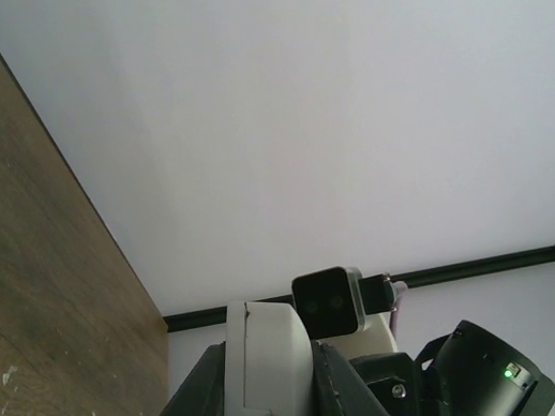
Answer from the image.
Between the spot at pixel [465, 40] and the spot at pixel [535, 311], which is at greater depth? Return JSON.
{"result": "spot at pixel [535, 311]"}
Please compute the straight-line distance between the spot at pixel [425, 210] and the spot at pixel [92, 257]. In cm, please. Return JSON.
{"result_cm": 61.2}
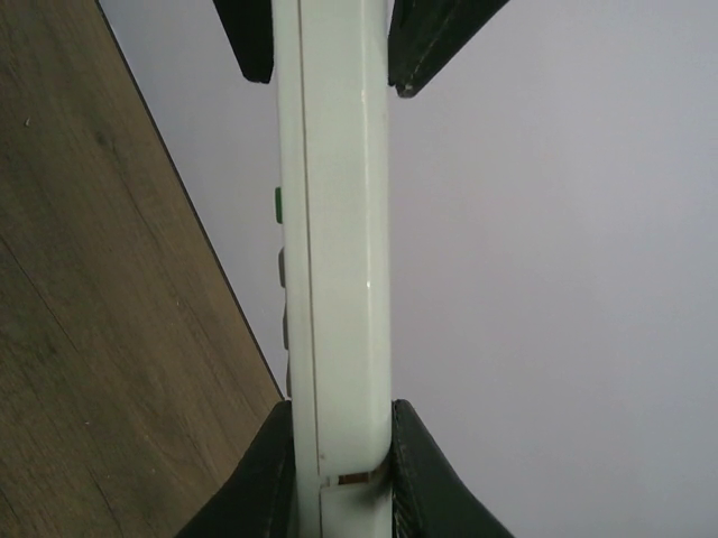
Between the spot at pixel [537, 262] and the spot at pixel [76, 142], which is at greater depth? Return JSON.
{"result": "spot at pixel [537, 262]"}
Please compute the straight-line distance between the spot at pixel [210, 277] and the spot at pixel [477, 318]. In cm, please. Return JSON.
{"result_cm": 31.2}
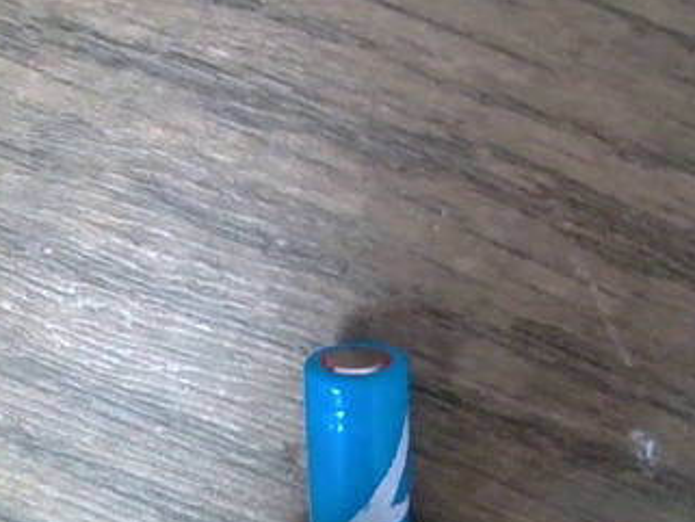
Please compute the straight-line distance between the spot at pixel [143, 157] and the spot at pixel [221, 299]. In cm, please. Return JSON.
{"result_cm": 1.6}
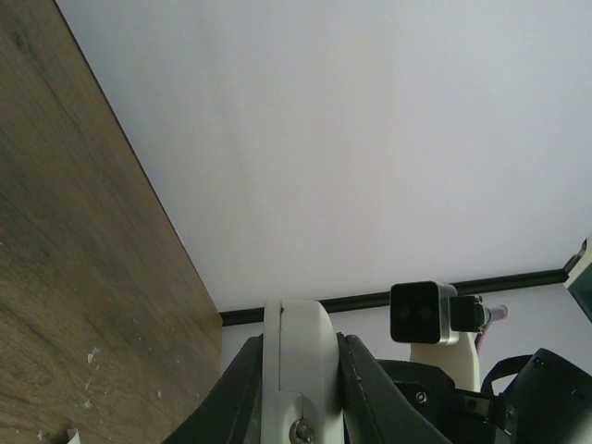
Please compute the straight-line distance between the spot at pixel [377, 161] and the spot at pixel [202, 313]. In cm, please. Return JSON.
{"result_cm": 47.0}
